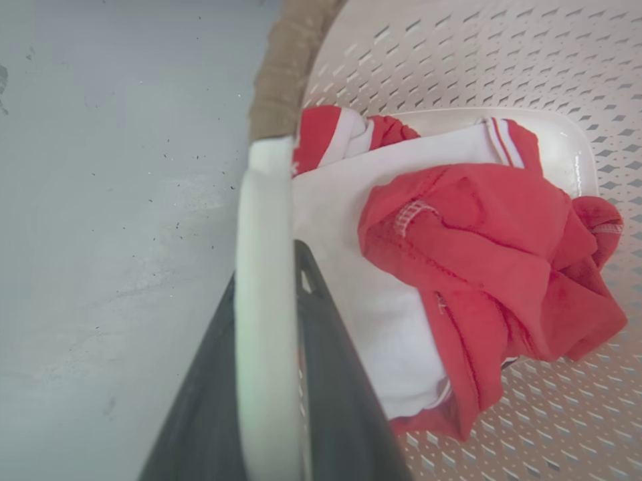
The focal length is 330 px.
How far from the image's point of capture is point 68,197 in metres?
0.203

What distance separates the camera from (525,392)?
224mm

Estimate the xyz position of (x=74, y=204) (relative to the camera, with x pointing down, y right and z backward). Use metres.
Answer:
(-0.024, -0.167, -0.204)

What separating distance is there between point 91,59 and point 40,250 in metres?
0.134

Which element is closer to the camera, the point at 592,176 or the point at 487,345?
the point at 487,345

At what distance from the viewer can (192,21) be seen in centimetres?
20.6

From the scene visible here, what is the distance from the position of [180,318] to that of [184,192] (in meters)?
0.084

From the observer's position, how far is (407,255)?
0.158 meters

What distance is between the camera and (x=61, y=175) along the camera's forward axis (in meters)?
0.201

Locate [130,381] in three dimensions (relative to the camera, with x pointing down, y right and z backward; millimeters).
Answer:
(95, -127, -208)

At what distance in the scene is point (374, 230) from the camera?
0.160 metres

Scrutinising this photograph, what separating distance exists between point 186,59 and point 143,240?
125 millimetres

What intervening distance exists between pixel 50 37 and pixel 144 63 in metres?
0.062

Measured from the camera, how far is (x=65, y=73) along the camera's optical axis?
0.637 ft

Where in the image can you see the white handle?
[261,201]

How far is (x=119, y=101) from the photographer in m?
0.205
